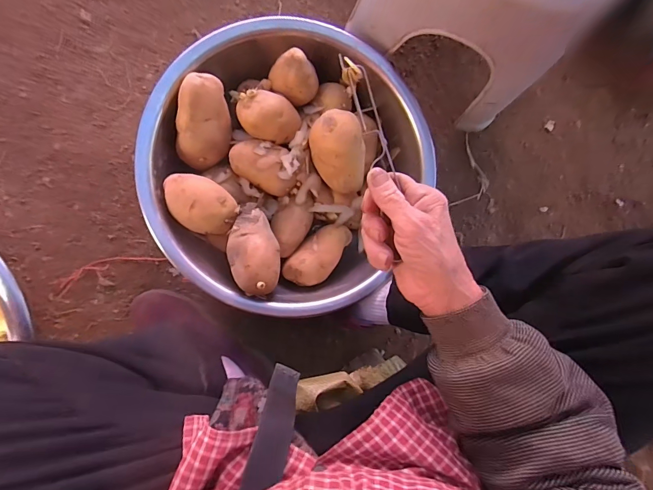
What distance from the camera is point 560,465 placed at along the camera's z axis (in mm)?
258

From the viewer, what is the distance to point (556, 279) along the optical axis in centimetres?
35.0

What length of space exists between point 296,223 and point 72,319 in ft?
1.281

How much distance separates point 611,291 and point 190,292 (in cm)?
53.8

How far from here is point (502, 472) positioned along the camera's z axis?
0.279 meters

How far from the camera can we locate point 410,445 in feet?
1.003

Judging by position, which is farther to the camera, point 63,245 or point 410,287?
point 63,245

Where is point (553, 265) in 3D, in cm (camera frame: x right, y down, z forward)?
(22.2, 2.0, 35.9)

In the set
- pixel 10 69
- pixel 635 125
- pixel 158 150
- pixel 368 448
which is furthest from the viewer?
pixel 635 125

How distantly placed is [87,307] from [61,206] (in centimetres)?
16.2

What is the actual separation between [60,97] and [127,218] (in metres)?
0.205

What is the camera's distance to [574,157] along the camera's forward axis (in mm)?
686

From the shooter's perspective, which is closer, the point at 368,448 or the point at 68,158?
the point at 368,448

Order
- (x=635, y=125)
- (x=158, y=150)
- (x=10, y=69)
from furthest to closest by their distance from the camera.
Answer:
(x=635, y=125)
(x=10, y=69)
(x=158, y=150)

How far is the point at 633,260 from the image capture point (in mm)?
300

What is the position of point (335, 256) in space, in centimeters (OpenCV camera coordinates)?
(1.4, 1.7, 55.2)

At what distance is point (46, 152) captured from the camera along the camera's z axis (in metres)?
0.559

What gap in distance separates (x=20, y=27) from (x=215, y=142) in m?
0.369

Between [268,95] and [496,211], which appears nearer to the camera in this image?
[268,95]

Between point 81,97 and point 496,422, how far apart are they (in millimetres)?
680

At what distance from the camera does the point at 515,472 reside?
271mm

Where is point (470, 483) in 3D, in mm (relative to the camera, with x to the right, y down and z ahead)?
(119, 197, 304)

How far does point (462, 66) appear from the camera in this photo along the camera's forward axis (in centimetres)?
65.3
